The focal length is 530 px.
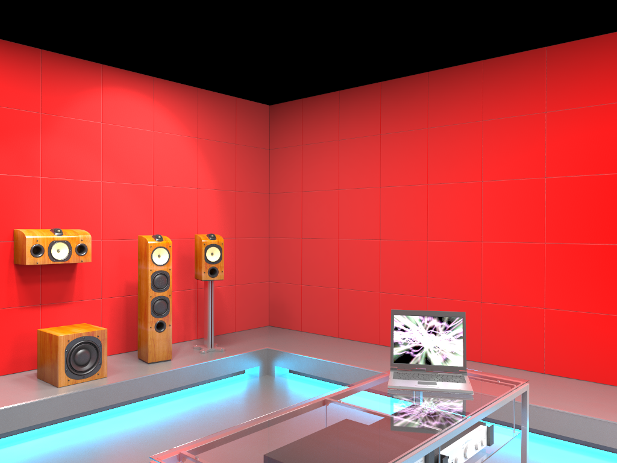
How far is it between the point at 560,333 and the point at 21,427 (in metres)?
3.77

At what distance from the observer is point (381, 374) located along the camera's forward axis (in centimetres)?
243

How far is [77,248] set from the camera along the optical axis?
4.40m

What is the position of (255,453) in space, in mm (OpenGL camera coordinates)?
(-158, -655, -1579)

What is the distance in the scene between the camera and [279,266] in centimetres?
595

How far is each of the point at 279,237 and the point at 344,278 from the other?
1003 millimetres

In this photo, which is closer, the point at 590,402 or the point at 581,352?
the point at 590,402

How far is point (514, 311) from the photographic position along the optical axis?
4.24 meters

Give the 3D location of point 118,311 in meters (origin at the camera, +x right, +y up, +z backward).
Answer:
(-1.66, -0.70, -4.68)

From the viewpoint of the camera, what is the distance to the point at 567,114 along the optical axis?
398 cm

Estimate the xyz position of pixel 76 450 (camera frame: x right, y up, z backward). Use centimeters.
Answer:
(-141, -133, -326)

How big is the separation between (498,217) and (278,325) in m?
2.75

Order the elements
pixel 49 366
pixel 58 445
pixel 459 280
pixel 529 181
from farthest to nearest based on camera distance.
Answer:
pixel 459 280 → pixel 529 181 → pixel 49 366 → pixel 58 445

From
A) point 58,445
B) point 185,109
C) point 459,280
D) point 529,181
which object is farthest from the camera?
point 185,109

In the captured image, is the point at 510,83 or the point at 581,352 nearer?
the point at 581,352

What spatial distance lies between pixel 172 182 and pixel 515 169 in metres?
3.06

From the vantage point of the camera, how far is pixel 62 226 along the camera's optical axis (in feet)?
14.1

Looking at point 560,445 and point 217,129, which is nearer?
point 560,445

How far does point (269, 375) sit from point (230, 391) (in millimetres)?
558

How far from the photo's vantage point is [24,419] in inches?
132

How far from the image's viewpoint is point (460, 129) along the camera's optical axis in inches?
179

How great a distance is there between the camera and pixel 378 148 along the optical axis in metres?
5.08

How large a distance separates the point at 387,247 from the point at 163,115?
2.44 m
